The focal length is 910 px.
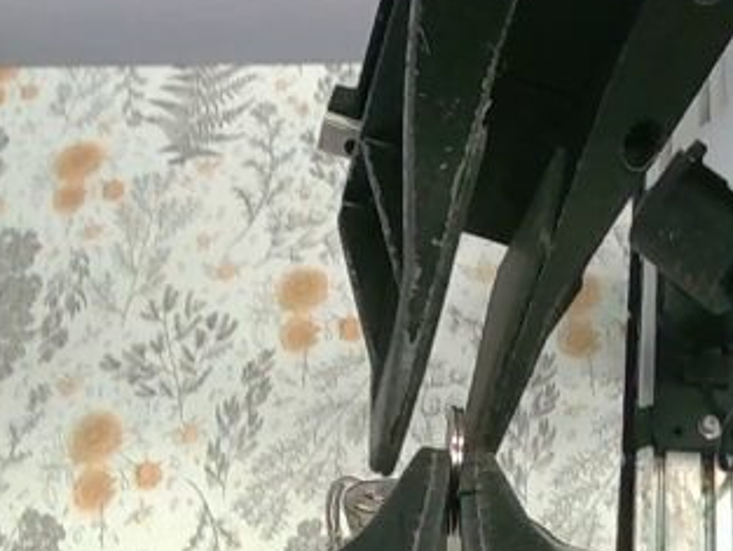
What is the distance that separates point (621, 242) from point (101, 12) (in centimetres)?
55.1

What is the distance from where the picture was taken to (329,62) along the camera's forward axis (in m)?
0.901

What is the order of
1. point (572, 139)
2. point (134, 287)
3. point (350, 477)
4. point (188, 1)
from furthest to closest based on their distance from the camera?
1. point (188, 1)
2. point (134, 287)
3. point (350, 477)
4. point (572, 139)

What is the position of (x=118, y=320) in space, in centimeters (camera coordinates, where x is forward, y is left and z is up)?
(71.8, 18.8, -3.5)

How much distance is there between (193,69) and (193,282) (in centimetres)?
24.7

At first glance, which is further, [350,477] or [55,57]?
[55,57]

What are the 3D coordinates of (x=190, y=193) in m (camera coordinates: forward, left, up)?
(0.783, 0.144, 0.066)

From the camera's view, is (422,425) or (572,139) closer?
(572,139)

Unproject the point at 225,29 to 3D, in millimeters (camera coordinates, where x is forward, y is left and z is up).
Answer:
(899, 130, 230)

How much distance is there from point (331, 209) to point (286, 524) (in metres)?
0.262

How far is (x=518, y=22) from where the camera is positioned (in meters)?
0.194

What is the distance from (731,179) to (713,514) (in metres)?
0.205

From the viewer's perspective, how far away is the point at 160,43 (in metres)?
0.930

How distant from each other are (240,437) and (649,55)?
504mm

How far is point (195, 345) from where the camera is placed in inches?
27.12

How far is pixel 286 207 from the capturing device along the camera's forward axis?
0.751 m

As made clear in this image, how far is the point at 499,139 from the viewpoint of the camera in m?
0.215

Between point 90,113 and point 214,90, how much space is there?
0.116 metres

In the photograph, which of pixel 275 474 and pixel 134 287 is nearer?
pixel 275 474

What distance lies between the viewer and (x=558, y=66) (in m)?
0.196

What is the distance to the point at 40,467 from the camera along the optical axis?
653 millimetres

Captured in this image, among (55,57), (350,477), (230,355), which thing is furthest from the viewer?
(55,57)

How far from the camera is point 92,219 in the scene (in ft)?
2.583
